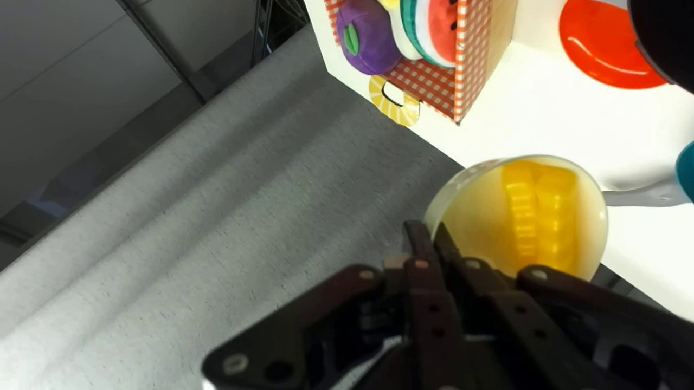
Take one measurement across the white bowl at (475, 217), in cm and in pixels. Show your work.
Real size ≈ 7.4 cm
Opposite edges: (426, 212), (608, 219)
Apparent size = √((608 - 426)² + (219 - 212)²) = 182 px
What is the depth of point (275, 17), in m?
2.210
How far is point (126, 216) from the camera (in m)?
1.415
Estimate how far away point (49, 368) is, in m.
1.224
